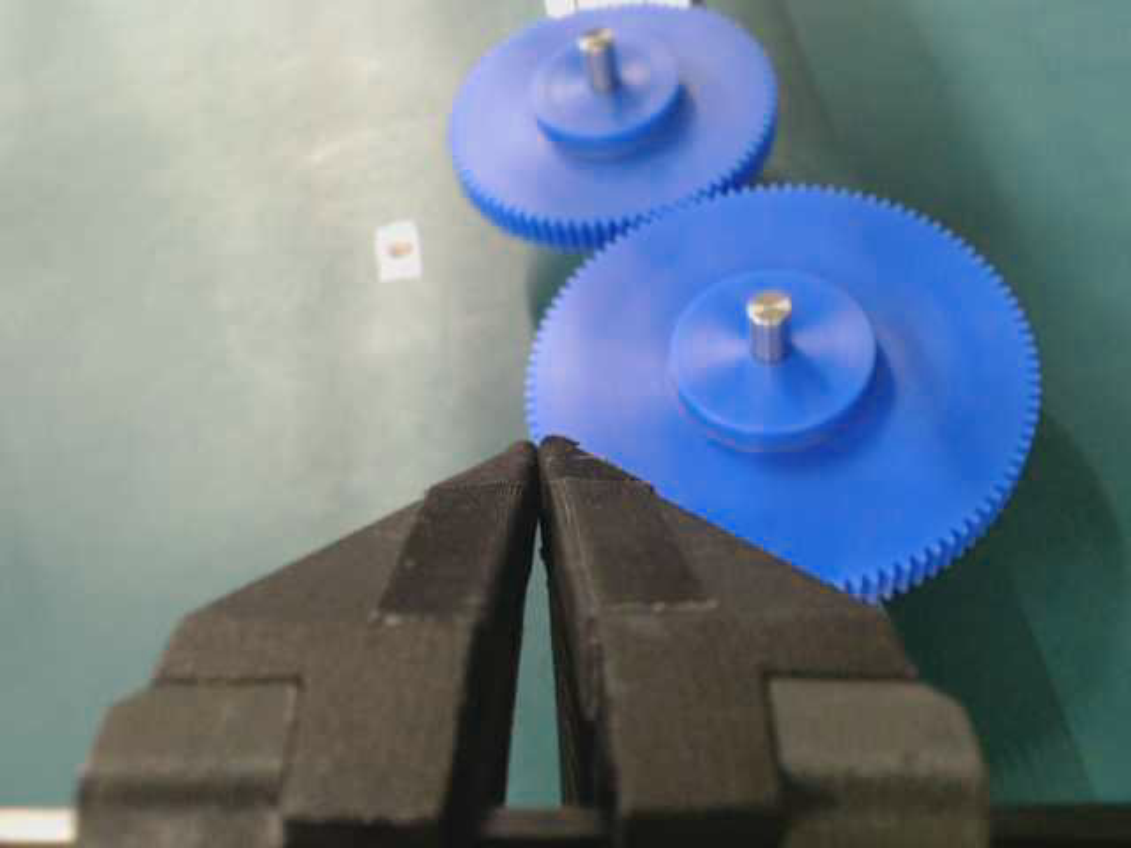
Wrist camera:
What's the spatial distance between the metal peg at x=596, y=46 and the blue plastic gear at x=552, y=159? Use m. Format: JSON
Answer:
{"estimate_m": 0.040}
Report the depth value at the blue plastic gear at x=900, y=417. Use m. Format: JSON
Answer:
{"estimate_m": 0.321}
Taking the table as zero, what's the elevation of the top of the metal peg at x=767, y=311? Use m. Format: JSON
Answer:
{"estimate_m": 0.080}
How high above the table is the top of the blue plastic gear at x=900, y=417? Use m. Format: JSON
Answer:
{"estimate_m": 0.061}
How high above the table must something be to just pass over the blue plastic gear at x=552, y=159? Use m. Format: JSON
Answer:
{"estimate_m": 0.062}
